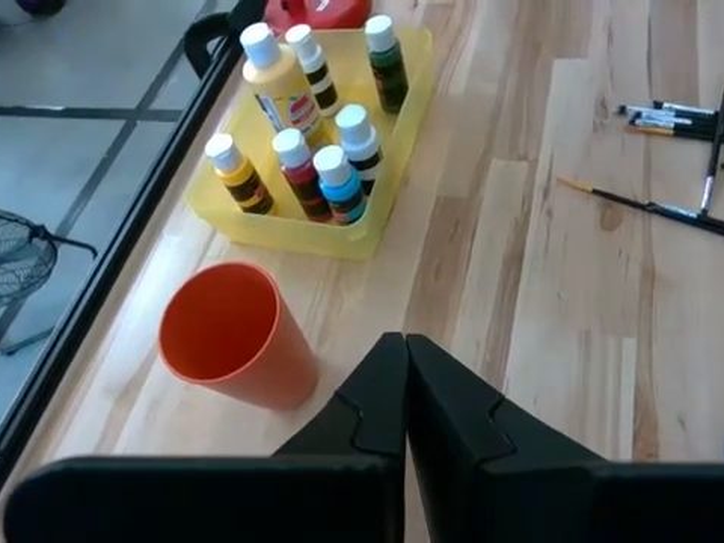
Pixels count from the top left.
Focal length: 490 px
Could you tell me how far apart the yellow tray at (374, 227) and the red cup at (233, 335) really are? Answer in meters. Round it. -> 0.15 meters.
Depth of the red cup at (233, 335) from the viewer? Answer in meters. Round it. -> 0.37 meters.
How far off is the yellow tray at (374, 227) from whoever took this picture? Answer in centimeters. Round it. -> 43 centimeters.
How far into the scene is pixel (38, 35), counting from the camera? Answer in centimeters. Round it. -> 282 centimeters.
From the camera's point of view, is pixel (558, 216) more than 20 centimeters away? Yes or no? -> Yes.
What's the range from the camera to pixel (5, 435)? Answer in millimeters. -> 440 millimeters.
